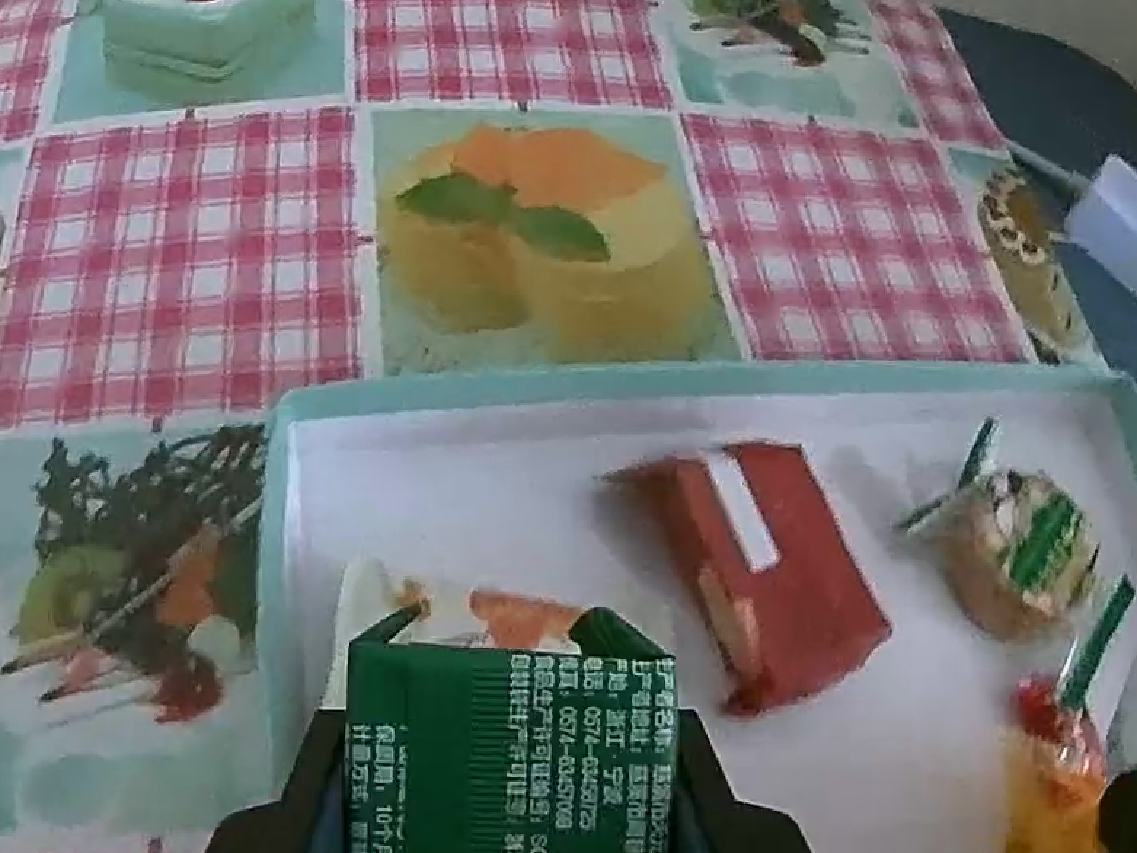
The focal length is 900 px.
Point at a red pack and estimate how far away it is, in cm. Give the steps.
Position in the image: (772, 568)
Edge pixels: (703, 454), (822, 692)
Apparent size = sqrt((822 - 703)^2 + (692 - 454)^2) = 266 px
True size ≈ 6.7 cm
Depth = focal length * true size / apparent size = 900 * 6.7 / 266 = 22.7 cm
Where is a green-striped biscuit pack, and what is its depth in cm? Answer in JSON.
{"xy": [1009, 549], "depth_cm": 23.1}
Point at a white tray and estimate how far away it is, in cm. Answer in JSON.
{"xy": [575, 462], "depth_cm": 24.6}
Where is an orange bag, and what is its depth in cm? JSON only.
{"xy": [1048, 817], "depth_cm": 19.6}
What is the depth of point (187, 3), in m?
0.30
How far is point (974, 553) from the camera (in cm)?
23.4
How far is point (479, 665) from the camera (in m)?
0.10
